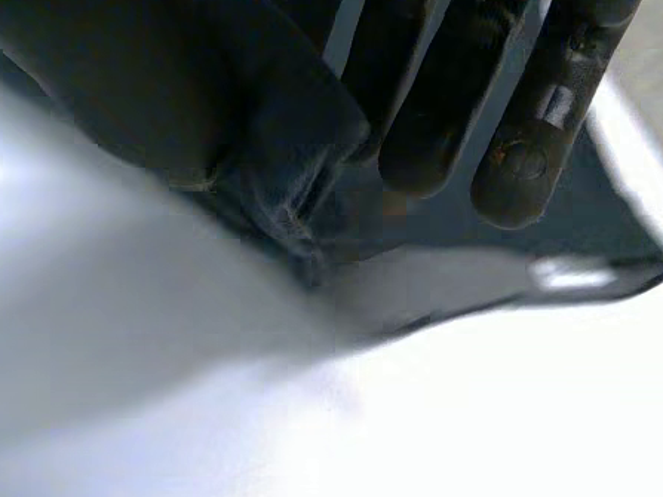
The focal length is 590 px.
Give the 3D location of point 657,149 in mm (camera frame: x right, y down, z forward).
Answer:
(327, -100, 577)

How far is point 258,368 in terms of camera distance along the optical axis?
0.20 meters

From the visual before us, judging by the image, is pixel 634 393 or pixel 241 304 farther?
pixel 634 393

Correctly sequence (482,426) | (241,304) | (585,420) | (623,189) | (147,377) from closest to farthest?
(147,377) → (241,304) → (482,426) → (585,420) → (623,189)

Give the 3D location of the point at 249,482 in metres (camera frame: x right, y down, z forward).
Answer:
(-0.024, 0.069, 0.178)

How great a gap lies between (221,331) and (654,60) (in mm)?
551

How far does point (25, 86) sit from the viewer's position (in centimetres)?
18.4

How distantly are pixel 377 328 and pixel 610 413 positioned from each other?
0.16 metres

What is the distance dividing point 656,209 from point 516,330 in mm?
284

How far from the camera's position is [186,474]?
16.8 cm

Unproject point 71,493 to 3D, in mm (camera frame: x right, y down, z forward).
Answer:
(-65, 61, 149)

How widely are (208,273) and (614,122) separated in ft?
1.54

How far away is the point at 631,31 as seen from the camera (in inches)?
22.33

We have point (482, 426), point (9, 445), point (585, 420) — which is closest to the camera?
point (9, 445)

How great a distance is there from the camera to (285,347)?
8.08 inches

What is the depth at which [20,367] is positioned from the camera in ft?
0.50

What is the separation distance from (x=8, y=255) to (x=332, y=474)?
0.12 meters

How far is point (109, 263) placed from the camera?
0.18 metres

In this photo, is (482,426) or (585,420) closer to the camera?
(482,426)

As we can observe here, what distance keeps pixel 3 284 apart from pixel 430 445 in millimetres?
158

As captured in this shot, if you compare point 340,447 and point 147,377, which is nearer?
point 147,377

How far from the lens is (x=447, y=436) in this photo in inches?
9.19

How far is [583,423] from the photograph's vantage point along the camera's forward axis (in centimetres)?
29.2
